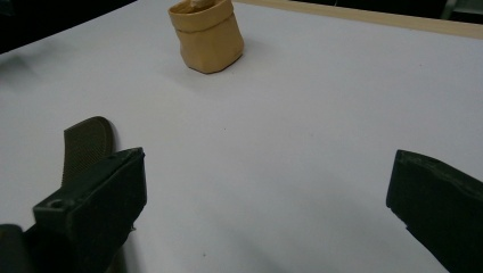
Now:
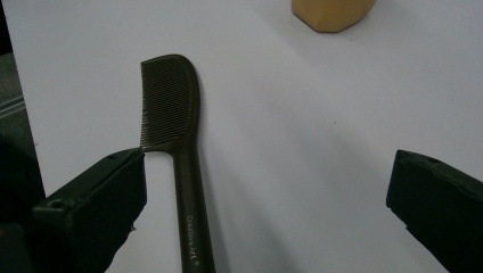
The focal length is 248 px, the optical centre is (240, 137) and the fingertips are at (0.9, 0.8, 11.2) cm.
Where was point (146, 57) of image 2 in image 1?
[69, 124]
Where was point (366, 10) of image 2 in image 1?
[237, 50]
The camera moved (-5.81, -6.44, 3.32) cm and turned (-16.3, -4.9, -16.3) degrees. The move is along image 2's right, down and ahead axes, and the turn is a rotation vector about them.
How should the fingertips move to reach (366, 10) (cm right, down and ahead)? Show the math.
Match in image 1: (237, 50)
Lens distortion: small
Without the rotation = (237, 50) rotated by (16.3, 4.9, 16.3) degrees = (299, -34)
Disparity in x = 299 - 366 = -67 px
Pixels from centre = 299 - 240 = 59 px
Depth = (focal length * move right - pixels from centre * move ahead) / disparity = (248 * (-5.81) - 59 * 3.32) / (-67) = (-1440.88 - 195.88) / (-67) = -1636.76 / (-67) = 24.4 cm
Right of the camera ~ 12.5 cm
Down from the camera ~ -12.6 cm
Offset = (right, down, depth) - fingertips = (12.5, -12.6, 24.4) - (0.9, 0.8, 11.2) = (11.6, -13.4, 13.2) cm
Is that point where the fingertips would close? no
